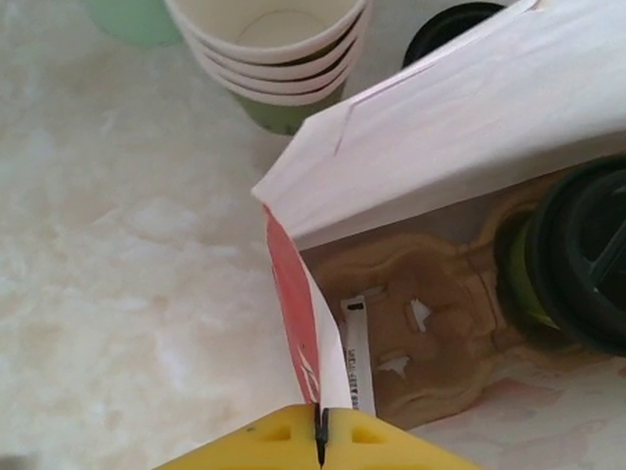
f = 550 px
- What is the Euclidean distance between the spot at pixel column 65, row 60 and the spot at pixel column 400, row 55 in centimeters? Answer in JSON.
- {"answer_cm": 22.6}
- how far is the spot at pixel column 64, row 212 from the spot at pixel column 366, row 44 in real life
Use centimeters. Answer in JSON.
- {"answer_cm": 22.9}
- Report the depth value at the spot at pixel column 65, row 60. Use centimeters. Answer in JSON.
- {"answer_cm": 36.9}
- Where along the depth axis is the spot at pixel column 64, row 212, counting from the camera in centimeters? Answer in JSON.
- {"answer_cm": 35.8}
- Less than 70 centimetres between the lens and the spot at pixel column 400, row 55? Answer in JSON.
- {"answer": true}
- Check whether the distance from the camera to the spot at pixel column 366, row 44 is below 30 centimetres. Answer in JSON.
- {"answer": false}
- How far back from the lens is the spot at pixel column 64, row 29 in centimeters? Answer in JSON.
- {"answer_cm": 37.1}
